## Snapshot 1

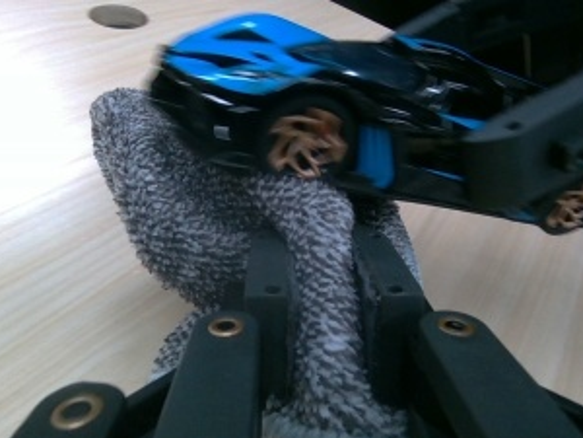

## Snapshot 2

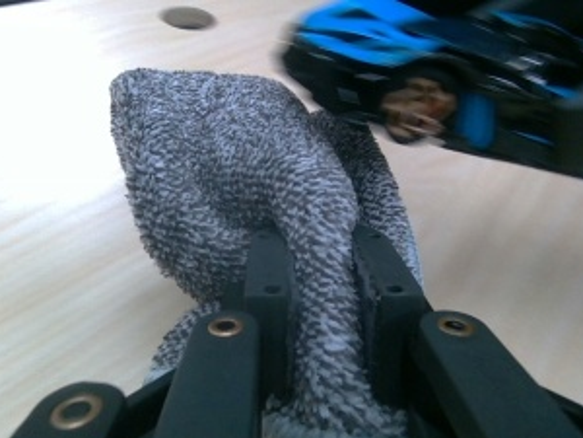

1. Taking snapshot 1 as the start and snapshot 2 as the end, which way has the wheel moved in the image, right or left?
Right.
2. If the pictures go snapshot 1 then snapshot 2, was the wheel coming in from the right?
No.
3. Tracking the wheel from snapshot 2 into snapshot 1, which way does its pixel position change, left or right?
Left.
